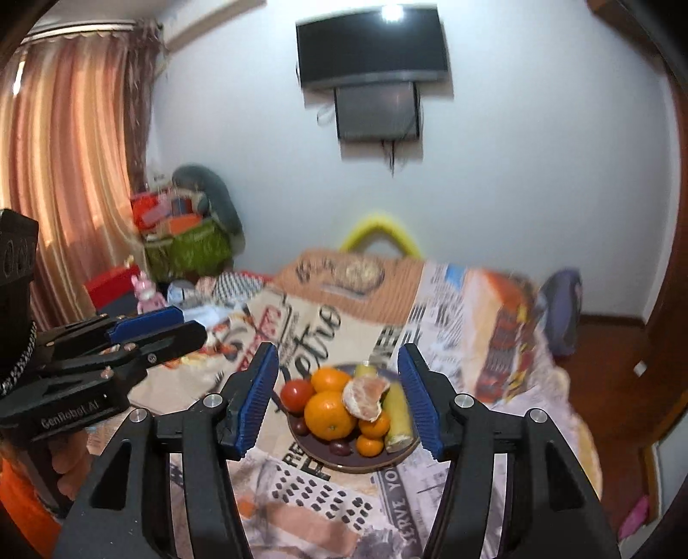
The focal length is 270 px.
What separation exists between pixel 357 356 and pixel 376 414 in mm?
202

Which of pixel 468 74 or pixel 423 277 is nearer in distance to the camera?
pixel 423 277

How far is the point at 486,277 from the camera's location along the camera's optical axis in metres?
0.565

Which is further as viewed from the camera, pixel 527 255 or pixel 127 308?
pixel 527 255

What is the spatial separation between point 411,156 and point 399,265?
75.7 centimetres

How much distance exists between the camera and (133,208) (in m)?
1.334

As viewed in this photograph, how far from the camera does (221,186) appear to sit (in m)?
1.439

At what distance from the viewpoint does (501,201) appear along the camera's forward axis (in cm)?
108.3

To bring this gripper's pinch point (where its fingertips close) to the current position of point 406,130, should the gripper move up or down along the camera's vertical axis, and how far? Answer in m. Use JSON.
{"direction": "up", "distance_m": 0.735}

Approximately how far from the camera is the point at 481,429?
65 millimetres

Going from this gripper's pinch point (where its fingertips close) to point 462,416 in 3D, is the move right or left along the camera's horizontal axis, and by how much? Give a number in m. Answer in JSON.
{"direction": "right", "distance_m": 0.040}

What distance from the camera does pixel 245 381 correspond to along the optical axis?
94 millimetres

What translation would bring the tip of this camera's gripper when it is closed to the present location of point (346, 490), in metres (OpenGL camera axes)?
(0.011, -0.208, -0.117)

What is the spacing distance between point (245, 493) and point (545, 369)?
1.743ft

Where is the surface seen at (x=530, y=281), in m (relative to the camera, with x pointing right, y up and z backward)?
(0.535, 0.009, -0.592)

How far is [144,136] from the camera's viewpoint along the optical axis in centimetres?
139.9

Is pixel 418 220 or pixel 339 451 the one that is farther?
pixel 418 220

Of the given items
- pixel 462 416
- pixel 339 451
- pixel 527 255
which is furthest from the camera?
pixel 527 255

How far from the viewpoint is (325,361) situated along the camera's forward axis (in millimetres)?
463

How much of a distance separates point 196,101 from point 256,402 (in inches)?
77.86

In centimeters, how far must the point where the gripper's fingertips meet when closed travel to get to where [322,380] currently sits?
24.2

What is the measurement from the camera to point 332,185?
134.1 cm

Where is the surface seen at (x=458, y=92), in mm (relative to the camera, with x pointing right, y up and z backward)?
(571, 900, -908)

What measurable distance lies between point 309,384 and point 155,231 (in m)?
1.505

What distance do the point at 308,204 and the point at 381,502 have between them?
1.408 metres

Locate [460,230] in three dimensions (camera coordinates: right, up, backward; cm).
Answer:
(63.4, 27.5, -123.2)

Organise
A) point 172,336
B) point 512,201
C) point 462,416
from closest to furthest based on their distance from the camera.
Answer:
point 462,416 < point 172,336 < point 512,201
